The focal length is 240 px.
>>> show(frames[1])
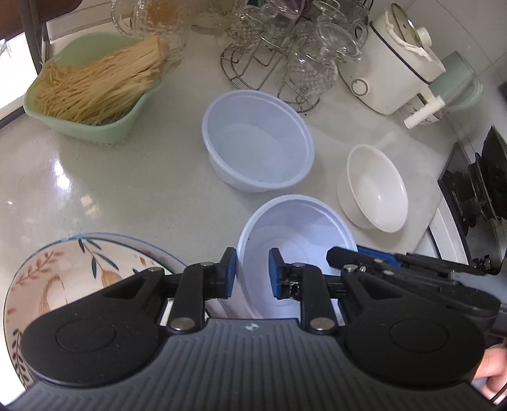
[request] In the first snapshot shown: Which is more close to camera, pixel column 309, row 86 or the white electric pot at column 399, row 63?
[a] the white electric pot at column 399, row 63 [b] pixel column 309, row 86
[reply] b
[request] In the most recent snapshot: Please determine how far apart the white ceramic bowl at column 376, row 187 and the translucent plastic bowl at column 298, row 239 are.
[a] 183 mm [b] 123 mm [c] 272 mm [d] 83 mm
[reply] a
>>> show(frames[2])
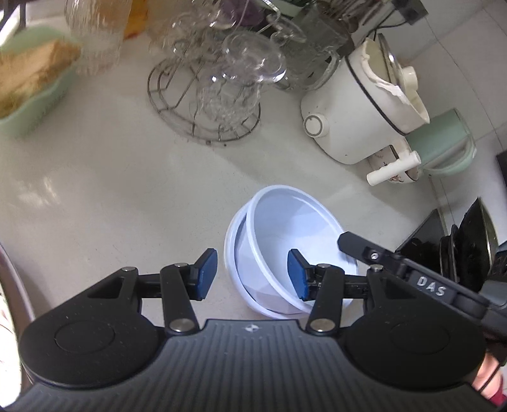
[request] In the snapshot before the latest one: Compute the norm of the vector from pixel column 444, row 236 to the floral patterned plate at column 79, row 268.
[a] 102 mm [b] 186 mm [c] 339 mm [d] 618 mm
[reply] d
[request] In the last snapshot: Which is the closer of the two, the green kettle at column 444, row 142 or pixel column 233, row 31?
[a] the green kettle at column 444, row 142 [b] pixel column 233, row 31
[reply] b
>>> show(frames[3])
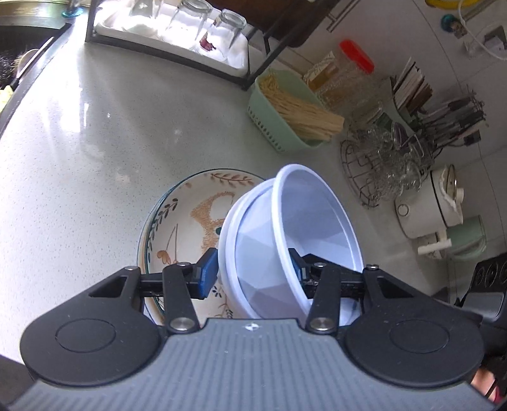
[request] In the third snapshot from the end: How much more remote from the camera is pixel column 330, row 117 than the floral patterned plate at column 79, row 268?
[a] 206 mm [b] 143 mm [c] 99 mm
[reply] a
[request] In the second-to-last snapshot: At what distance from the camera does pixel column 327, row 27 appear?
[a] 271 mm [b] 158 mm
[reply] a
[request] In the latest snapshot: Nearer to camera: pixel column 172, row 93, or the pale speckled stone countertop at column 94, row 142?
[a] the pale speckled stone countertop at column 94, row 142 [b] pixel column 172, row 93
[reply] a
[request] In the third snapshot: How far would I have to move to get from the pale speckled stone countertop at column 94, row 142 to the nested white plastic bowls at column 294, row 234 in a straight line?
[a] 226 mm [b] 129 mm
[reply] a
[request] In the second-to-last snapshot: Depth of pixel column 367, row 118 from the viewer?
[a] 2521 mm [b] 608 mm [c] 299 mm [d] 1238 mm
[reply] c
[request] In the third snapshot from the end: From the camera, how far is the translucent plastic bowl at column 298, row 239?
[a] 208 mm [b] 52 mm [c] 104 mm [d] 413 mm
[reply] a
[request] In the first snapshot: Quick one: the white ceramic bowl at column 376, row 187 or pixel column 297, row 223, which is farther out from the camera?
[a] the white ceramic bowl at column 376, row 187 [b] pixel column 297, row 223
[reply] a
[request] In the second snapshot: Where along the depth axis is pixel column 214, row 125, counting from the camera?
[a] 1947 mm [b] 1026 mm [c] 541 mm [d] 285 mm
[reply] d
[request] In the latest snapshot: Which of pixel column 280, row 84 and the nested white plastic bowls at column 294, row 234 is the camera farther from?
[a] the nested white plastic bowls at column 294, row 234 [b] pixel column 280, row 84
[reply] b
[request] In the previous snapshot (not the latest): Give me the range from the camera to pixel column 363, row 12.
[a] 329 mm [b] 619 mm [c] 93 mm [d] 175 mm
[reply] a
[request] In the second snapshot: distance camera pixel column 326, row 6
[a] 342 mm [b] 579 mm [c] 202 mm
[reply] a
